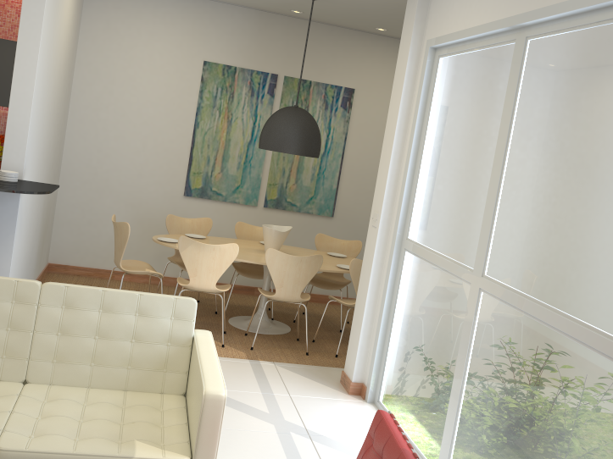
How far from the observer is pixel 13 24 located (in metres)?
7.79

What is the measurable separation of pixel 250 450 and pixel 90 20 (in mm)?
5299

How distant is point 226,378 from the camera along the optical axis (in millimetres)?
5654

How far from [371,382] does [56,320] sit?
102 inches

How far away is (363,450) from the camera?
3051 millimetres

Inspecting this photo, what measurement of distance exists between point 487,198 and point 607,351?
1408mm

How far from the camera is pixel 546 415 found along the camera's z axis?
3372mm

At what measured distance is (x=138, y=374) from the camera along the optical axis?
3.88 metres

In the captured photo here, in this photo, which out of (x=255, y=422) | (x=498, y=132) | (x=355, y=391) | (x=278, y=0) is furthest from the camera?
(x=278, y=0)

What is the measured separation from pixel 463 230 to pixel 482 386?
3.16 ft

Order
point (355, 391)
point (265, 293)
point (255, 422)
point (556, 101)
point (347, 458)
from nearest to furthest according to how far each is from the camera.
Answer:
point (556, 101)
point (347, 458)
point (255, 422)
point (355, 391)
point (265, 293)

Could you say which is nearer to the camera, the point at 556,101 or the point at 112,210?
the point at 556,101

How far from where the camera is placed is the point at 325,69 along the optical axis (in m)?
8.48

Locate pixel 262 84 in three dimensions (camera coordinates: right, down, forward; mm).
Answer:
(-490, -1623, 8353)

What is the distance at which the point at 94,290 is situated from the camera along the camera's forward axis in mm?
3879

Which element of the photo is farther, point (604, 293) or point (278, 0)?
point (278, 0)

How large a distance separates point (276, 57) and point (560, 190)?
17.7ft

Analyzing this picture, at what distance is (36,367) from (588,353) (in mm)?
2598

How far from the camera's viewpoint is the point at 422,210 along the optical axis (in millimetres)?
5198

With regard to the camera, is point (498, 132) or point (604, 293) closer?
point (604, 293)

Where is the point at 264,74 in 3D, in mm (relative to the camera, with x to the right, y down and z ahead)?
(-462, -1726, 8342)

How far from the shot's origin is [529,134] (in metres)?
3.85

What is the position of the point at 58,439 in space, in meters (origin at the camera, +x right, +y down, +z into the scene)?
(-1.04, 0.88, 3.21)
